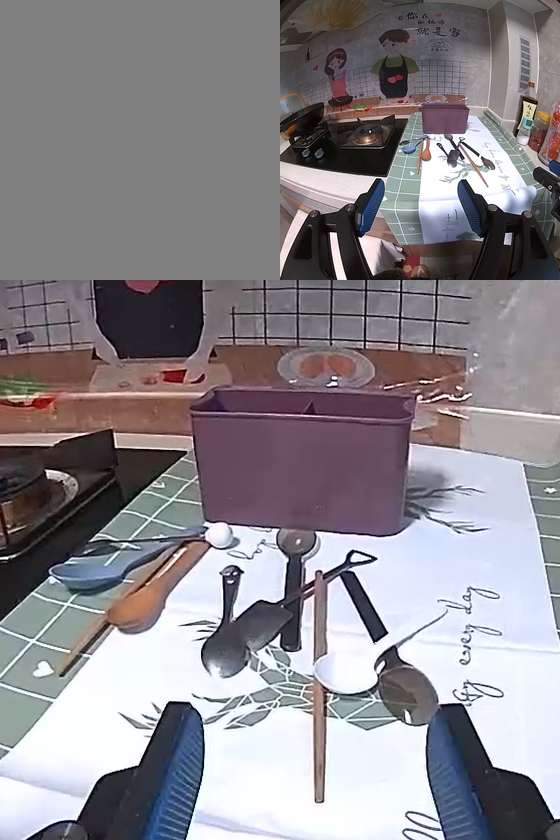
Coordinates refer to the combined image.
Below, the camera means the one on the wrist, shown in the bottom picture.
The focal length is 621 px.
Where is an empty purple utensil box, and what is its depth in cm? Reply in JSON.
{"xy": [302, 461], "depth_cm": 50.9}
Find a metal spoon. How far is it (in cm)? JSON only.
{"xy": [230, 644], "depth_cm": 39.2}
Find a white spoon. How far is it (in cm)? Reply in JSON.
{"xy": [348, 674], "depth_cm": 36.2}
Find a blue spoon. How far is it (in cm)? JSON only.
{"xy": [97, 571], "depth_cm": 46.9}
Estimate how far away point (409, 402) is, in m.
0.517
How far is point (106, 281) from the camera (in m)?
0.722
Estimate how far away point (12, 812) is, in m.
0.256
